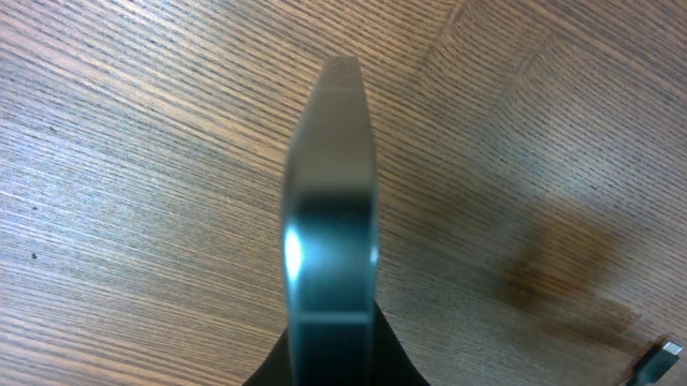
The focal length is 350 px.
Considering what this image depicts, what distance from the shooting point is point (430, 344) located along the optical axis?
0.197 meters

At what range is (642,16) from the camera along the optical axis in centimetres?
13.7

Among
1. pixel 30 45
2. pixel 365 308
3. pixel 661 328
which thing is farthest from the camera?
pixel 661 328

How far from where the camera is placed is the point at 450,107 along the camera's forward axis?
5.71 inches

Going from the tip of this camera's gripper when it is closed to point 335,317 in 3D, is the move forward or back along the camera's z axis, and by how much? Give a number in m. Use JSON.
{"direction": "back", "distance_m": 0.041}

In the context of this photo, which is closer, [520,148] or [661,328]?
[520,148]

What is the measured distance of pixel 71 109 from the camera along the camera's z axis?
133 millimetres

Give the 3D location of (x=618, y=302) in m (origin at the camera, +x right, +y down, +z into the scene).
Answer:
(0.157, 0.062, 0.196)

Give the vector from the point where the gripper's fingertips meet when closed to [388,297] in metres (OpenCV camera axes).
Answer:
(0.024, 0.020, 0.086)

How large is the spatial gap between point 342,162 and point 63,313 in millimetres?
192

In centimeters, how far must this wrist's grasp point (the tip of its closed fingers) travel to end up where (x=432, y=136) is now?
8.8

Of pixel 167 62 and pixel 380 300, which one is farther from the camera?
pixel 380 300

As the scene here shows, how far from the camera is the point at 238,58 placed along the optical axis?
131 mm

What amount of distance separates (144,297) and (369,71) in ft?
0.494

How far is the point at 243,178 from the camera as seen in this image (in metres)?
0.150

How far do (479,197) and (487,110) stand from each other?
0.132ft

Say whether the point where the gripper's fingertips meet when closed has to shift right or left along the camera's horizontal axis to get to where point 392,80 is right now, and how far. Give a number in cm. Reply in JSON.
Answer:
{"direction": "right", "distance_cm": 2.0}

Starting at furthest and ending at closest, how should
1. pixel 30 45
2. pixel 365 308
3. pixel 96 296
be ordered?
pixel 96 296
pixel 30 45
pixel 365 308

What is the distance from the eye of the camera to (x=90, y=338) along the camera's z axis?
177 mm

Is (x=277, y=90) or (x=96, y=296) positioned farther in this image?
(x=96, y=296)

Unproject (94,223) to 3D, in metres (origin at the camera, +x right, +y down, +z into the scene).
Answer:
(-0.110, 0.013, 0.153)

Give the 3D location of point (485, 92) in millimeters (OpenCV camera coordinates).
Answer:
(59, -42, 144)

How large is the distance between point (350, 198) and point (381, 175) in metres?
0.106

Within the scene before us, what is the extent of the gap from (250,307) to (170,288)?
4.0 centimetres

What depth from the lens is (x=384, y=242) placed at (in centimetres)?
16.8

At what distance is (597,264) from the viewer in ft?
0.604

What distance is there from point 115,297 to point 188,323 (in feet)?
0.120
